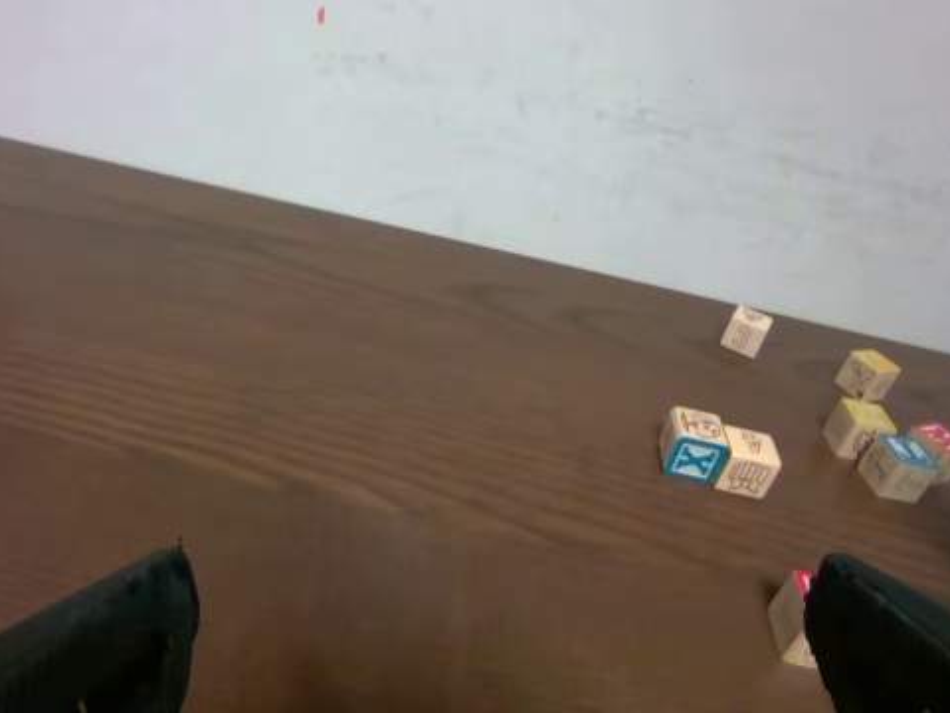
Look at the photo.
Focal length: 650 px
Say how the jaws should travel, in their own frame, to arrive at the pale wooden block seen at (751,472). Right: 14.4 cm, down: 15.1 cm, forward: 23.6 cm
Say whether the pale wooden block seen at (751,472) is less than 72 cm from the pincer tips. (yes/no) Yes
